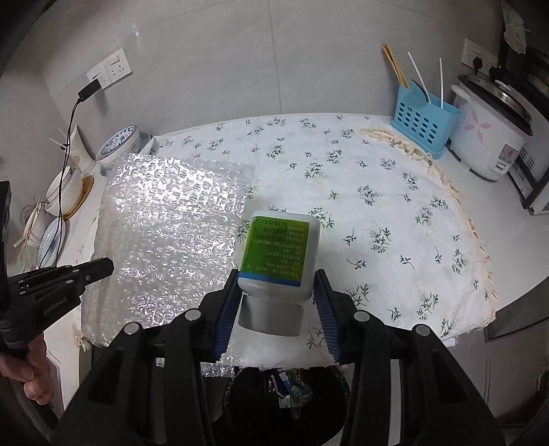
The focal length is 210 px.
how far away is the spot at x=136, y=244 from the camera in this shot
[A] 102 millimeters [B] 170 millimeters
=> B
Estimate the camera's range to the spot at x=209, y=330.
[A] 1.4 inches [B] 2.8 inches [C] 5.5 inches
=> B
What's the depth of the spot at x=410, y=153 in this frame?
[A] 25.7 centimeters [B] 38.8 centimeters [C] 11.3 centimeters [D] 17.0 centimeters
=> B
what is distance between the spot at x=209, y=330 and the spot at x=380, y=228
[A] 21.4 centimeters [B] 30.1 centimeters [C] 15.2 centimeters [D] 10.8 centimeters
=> B
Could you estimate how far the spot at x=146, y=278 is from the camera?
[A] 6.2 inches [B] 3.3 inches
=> A
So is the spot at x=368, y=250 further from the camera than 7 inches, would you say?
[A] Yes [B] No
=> A
